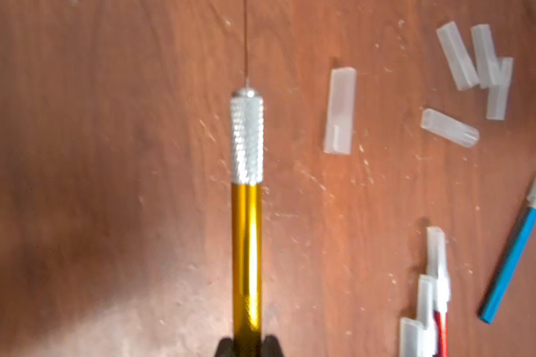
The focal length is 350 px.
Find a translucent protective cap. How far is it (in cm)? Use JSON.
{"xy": [342, 74], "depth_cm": 18.4}
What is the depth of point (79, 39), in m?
0.12
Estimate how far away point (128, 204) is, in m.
0.13
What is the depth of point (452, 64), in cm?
22.9
